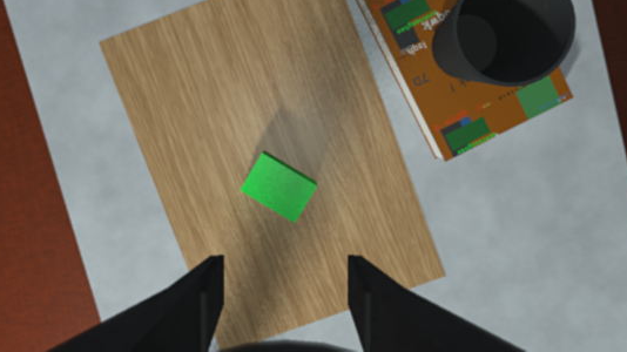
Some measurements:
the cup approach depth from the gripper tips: 22.2 centimetres.
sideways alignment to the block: Left by 0.7 centimetres.
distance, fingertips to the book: 30.5 centimetres.
